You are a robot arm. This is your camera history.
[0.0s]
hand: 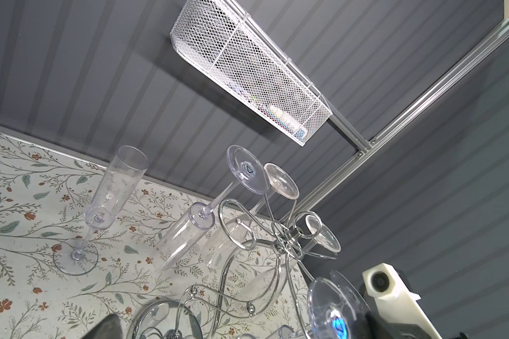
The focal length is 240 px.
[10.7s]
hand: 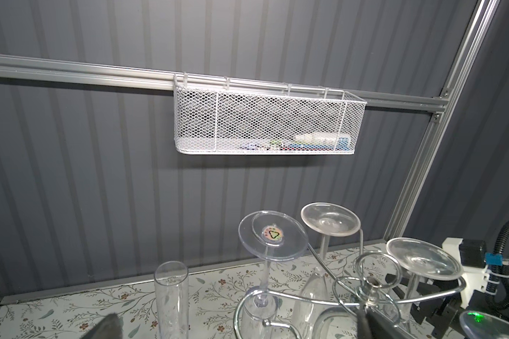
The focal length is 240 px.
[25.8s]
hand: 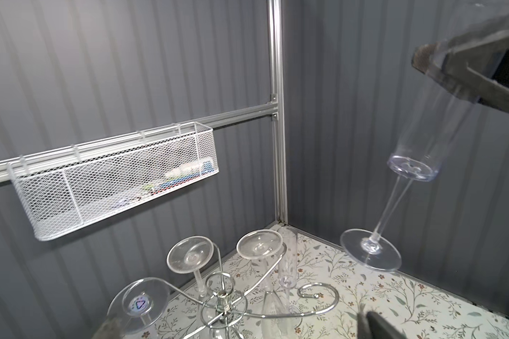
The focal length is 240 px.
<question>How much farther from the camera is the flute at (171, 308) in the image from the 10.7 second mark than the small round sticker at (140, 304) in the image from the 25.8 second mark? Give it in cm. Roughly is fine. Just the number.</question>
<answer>6</answer>
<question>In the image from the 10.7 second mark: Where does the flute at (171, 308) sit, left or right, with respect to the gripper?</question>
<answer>left</answer>
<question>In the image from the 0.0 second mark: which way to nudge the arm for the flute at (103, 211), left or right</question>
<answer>left</answer>
